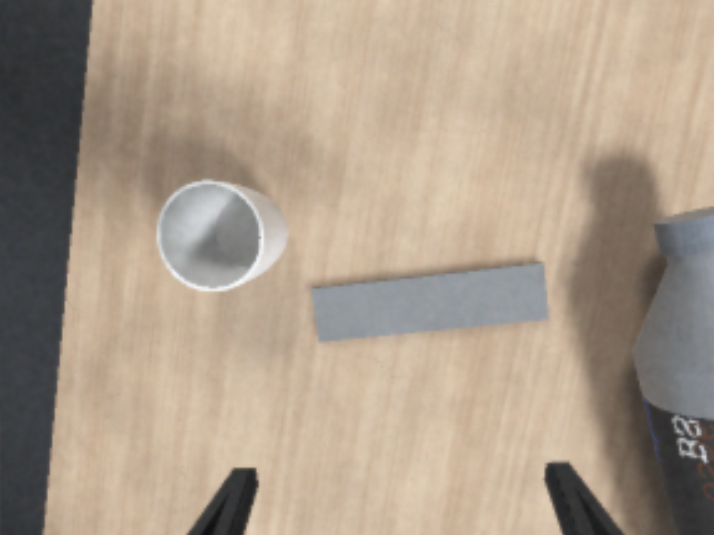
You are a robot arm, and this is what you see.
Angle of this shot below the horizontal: 79°
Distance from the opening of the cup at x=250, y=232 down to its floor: 5 cm
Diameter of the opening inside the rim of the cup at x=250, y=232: 4 cm
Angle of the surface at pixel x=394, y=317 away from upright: 90°
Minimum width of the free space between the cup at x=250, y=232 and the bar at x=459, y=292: 2 cm
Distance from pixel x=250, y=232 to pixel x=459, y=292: 11 cm
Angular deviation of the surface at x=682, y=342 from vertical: 32°
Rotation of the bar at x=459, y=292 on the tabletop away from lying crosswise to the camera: 7°
